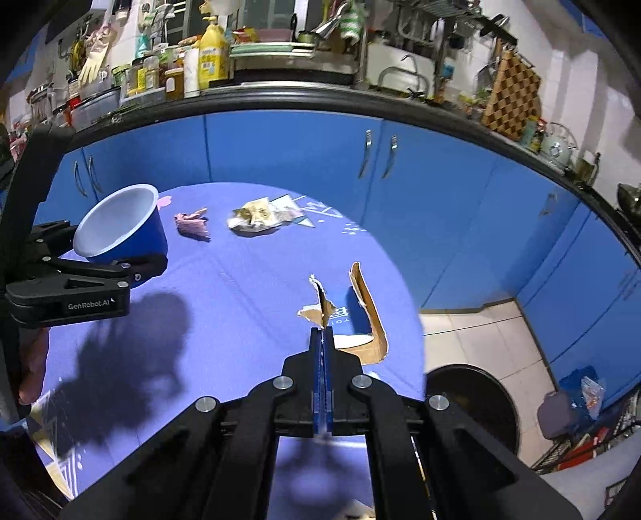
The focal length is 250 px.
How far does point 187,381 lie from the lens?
7.18 inches

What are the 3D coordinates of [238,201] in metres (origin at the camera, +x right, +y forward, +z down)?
(-0.140, 0.395, -0.120)

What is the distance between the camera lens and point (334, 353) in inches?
3.85

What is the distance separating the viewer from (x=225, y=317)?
0.24m

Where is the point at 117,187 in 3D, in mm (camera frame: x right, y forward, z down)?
(-511, 434, -210)

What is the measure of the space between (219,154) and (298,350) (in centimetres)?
43.6

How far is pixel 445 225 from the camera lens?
65.6 centimetres

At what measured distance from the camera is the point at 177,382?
0.18m

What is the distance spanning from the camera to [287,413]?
66 mm

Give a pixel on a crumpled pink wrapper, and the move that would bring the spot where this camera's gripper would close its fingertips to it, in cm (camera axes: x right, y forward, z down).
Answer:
(192, 223), offset (-17.6, 17.0, -10.1)

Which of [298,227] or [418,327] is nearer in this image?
[418,327]

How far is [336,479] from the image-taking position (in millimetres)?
139

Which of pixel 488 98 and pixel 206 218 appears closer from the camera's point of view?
pixel 206 218

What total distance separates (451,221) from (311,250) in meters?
0.53

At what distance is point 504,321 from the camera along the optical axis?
1.00 m

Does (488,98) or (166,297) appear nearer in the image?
(166,297)

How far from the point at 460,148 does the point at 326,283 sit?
0.51 meters

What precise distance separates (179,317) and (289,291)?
126 millimetres
